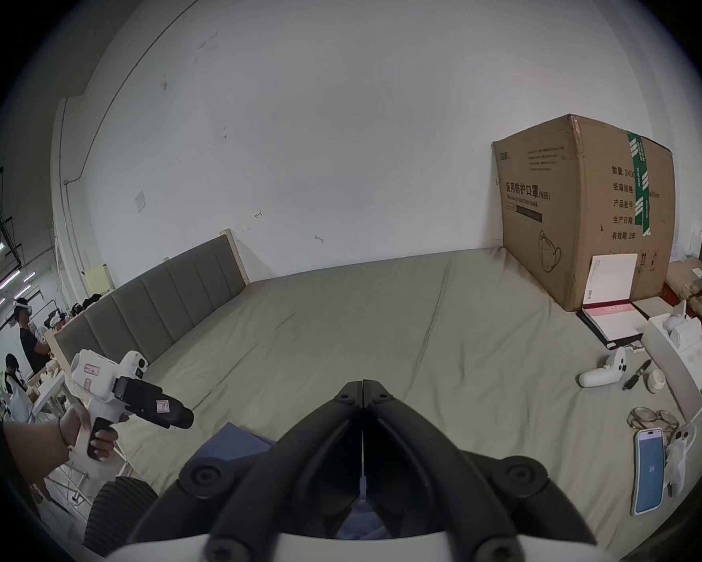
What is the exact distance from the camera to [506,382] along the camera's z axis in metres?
0.317

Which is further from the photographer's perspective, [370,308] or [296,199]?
[296,199]

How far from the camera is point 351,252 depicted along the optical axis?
1.174 metres

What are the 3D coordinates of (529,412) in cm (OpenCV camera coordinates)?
(29.0, 21.2, 24.6)

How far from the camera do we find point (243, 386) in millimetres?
483

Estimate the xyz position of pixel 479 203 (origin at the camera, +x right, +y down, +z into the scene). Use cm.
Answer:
(59.5, -37.1, 90.3)

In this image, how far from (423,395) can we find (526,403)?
0.622 feet

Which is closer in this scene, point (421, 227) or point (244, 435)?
point (244, 435)

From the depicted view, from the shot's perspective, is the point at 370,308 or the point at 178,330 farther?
the point at 178,330

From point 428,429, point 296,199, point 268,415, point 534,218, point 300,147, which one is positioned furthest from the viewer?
point 296,199

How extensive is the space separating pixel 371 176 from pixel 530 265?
780 millimetres

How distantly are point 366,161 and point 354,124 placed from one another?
0.194m

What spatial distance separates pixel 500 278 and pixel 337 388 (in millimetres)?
632

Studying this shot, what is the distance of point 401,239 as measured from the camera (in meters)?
1.079

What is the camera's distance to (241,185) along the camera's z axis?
116.1 cm

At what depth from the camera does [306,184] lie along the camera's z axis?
1.077 metres

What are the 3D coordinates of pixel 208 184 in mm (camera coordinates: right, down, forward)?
(-932, -637, 1204)

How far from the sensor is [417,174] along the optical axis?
93.1 cm

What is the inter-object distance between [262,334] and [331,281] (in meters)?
0.409

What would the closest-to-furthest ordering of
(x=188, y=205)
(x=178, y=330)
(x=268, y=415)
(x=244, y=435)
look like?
(x=244, y=435), (x=268, y=415), (x=178, y=330), (x=188, y=205)

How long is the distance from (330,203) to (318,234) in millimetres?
180

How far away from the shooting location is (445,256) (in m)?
0.968

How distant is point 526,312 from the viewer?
468 millimetres
